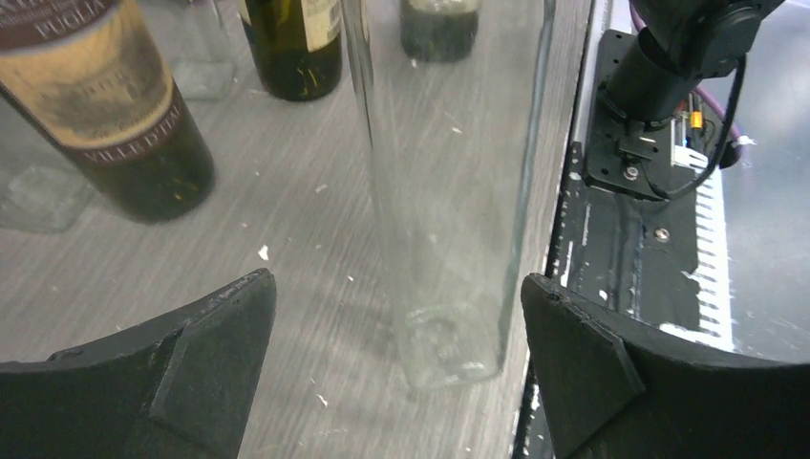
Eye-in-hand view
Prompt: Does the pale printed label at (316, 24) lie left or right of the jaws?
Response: left

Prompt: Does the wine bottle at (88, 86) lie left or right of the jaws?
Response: left

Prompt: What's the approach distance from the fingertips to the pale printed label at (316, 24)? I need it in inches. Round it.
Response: about 9 in

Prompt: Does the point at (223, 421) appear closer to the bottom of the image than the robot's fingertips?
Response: yes

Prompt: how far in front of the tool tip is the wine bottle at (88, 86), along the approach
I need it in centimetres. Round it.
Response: about 9 cm

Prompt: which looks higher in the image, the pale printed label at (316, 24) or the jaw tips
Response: the pale printed label at (316, 24)

